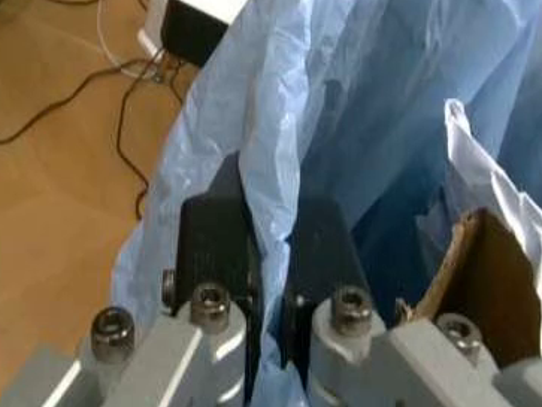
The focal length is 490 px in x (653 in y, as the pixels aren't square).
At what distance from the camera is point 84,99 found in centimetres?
118.2

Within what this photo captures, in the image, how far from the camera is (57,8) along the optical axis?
4.175 feet

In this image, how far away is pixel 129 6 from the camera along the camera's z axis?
4.591 ft

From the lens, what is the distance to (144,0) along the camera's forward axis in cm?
143.3

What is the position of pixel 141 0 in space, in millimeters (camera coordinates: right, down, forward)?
(-396, -466, 1427)

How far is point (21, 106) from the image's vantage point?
108.9 cm

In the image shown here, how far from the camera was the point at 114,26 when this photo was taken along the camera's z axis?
133.5cm

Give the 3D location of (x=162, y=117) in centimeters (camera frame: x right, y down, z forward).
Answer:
(-29.1, -17.4, 126.5)

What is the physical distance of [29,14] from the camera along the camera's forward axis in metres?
1.221

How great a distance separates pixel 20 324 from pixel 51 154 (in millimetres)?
323

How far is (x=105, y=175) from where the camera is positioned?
111.0cm

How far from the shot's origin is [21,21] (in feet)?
3.930

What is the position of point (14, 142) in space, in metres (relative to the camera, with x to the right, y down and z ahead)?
(-0.587, -0.105, 1.043)
